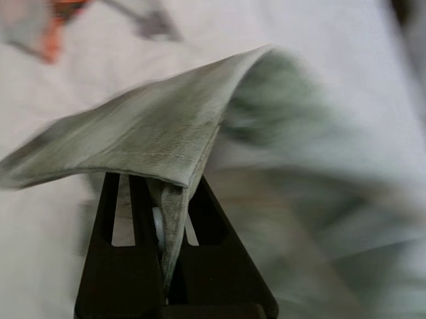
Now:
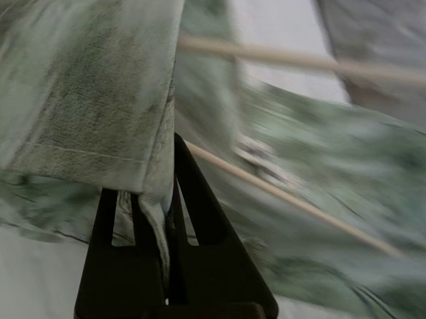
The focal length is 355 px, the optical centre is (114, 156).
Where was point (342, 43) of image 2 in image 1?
out of view
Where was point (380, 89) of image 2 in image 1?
out of view
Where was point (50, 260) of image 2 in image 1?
out of view
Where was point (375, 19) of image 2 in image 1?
out of view
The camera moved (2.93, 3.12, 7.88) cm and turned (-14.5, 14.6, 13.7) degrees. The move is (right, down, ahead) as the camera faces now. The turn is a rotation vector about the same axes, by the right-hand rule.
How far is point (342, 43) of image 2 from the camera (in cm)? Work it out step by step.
Same point in image 1: out of view, so can't triangulate
Depth by eye ~ 104.7 cm
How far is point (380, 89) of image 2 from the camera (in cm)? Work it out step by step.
Same point in image 1: out of view, so can't triangulate
Depth by eye ~ 96.9 cm
